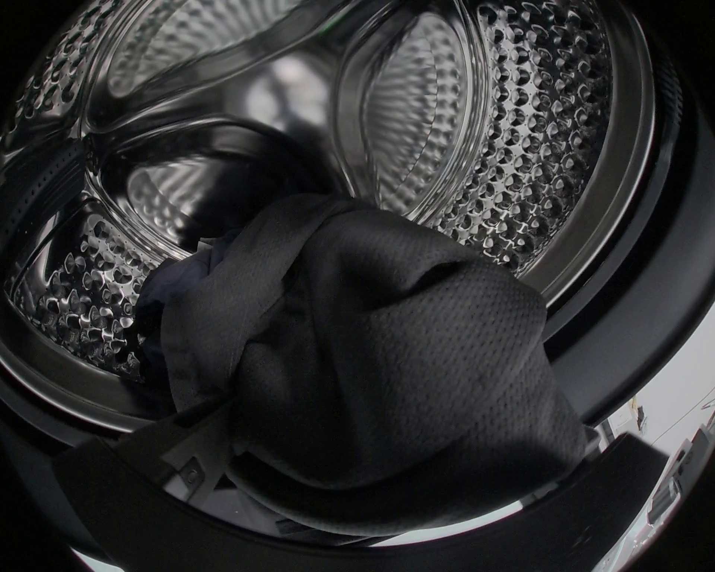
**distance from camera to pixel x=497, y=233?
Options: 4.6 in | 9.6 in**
9.6 in

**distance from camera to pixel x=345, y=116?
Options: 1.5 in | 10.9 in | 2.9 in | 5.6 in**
5.6 in

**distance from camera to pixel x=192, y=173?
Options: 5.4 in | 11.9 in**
5.4 in

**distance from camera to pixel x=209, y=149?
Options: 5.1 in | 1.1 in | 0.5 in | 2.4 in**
5.1 in

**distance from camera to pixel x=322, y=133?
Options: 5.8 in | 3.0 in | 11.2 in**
5.8 in

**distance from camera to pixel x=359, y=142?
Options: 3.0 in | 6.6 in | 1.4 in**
6.6 in

